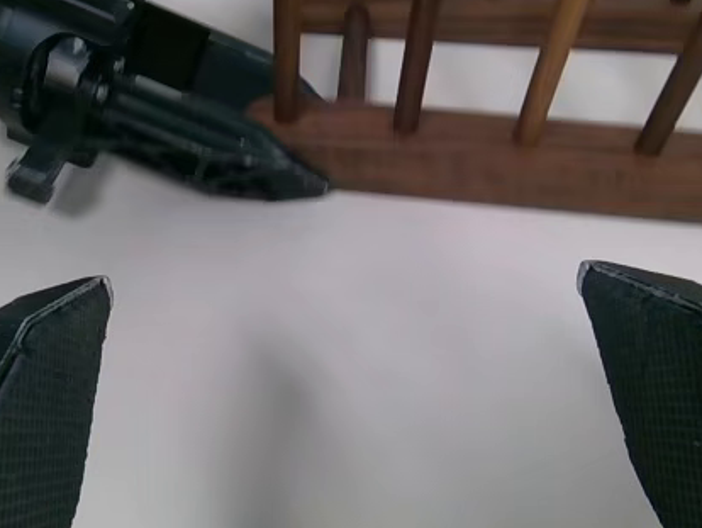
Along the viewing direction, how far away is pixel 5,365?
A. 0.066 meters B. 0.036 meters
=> A.
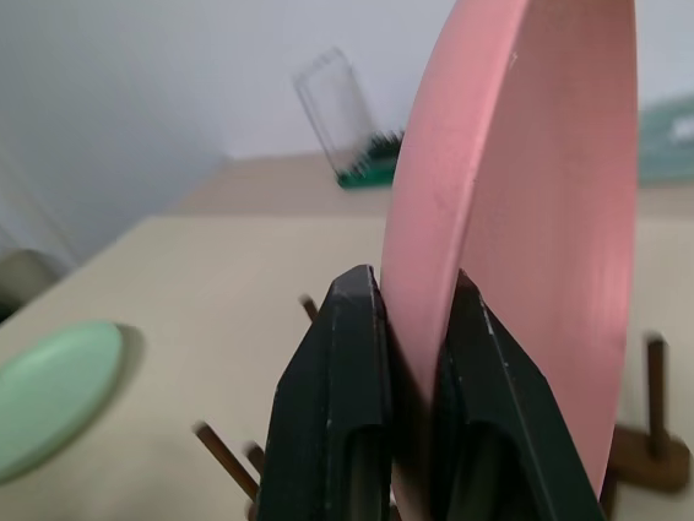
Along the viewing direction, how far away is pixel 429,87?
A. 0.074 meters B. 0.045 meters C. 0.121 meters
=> A.
